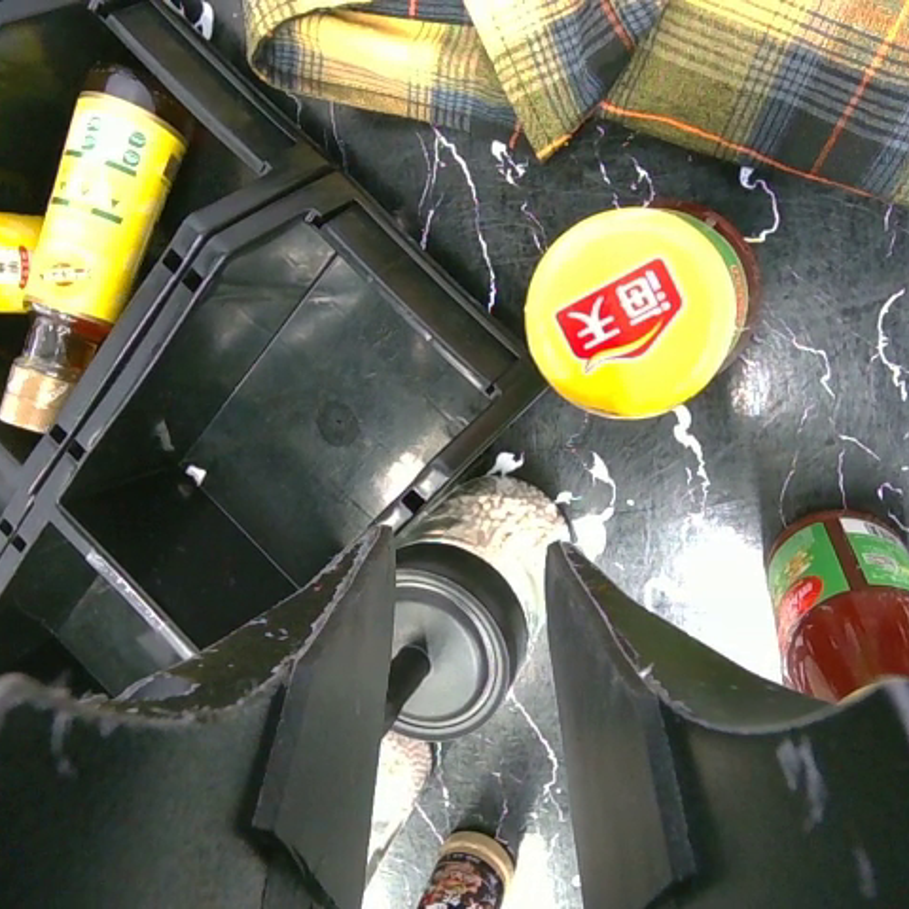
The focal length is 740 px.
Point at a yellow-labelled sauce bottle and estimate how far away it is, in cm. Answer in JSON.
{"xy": [129, 133], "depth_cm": 29.5}
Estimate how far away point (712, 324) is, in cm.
11.4
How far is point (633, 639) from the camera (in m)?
0.091
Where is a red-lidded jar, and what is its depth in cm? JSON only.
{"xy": [862, 616], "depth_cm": 20.8}
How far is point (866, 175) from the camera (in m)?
0.241
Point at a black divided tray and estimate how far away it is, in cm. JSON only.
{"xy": [294, 383], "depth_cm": 34.6}
